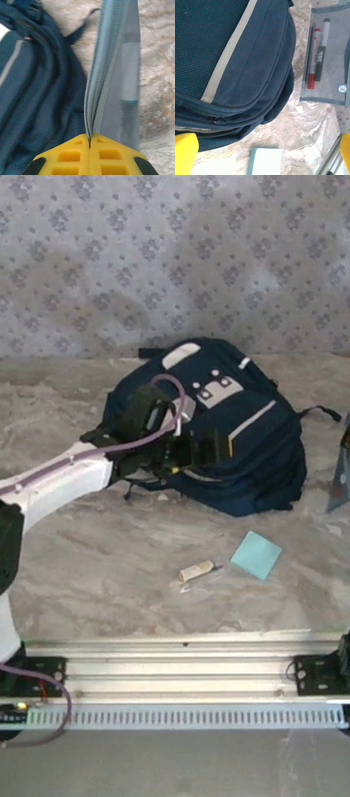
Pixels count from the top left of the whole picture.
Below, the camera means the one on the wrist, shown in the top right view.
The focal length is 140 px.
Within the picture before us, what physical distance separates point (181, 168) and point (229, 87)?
3.12 inches

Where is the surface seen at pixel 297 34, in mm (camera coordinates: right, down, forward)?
(107, -163, 439)

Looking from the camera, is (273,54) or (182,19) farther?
(273,54)

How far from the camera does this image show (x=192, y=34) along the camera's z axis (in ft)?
0.440

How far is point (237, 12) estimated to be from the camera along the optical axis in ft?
0.548

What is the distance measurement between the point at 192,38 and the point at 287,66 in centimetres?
12.7

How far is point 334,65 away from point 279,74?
14.3 centimetres

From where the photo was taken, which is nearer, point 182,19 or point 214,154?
point 182,19

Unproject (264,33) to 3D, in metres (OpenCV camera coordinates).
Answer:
(0.003, -0.072, 0.192)

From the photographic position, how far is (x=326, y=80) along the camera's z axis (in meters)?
0.284

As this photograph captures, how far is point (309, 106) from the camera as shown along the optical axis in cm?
44.4

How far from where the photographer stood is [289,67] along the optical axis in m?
0.211

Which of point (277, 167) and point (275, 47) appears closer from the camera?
point (275, 47)

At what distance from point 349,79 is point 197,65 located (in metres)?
0.248

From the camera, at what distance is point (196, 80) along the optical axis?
12.8cm

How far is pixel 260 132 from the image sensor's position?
298 mm

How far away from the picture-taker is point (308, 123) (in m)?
0.430
